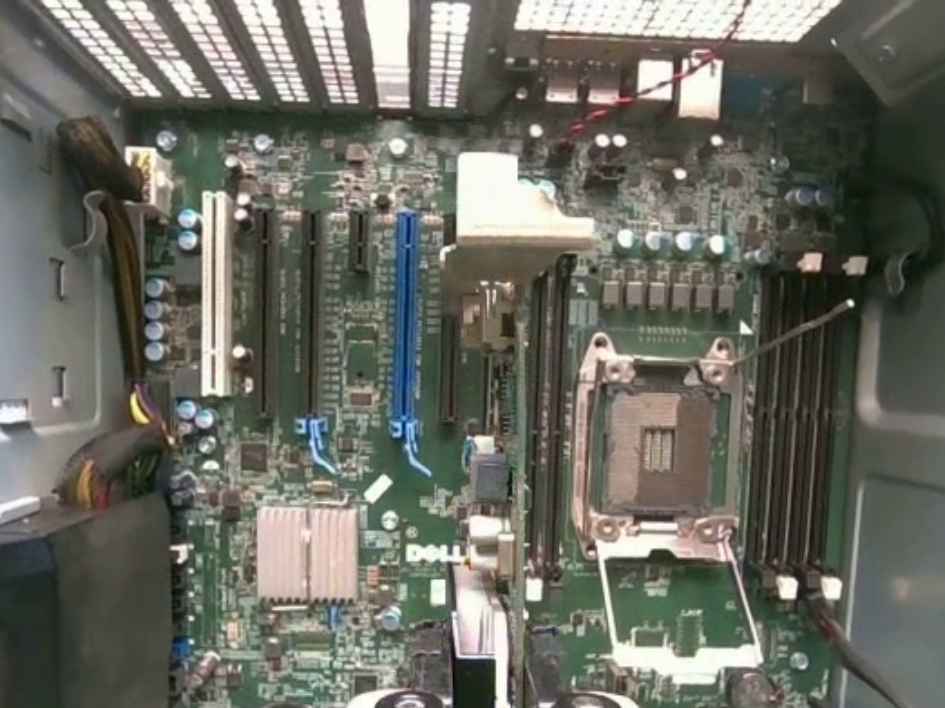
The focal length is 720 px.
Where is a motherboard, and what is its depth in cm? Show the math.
Position in the image: (370, 408)
Endpoints: (175, 410), (850, 400)
Apparent size = √((850 − 175)² + (410 − 400)²) = 675 px
Real size ≈ 30.5 cm
Distance from the camera = focal length × real size ÷ apparent size = 720 × 30.5 ÷ 675 = 32.5 cm
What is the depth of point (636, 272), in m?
0.32
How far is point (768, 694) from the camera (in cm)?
33.3
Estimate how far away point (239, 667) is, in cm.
32.5
